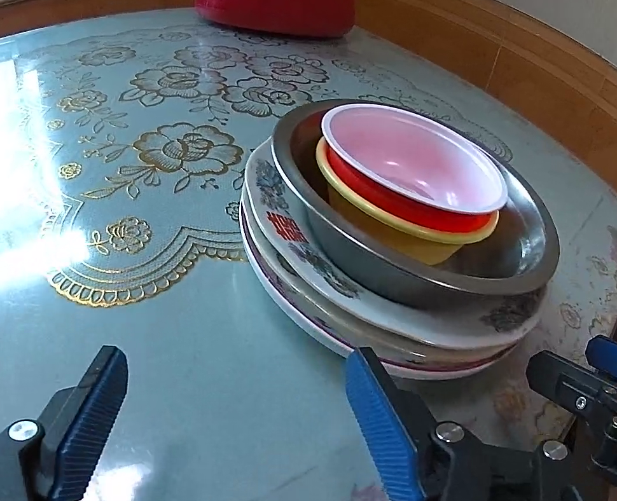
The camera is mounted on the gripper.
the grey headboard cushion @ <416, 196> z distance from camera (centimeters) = Can't see any grey headboard cushion
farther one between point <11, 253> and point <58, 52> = point <58, 52>
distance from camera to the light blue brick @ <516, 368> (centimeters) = Not in view
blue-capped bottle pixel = Not in the image
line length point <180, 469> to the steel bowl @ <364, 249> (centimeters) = 13
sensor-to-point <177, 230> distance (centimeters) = 25
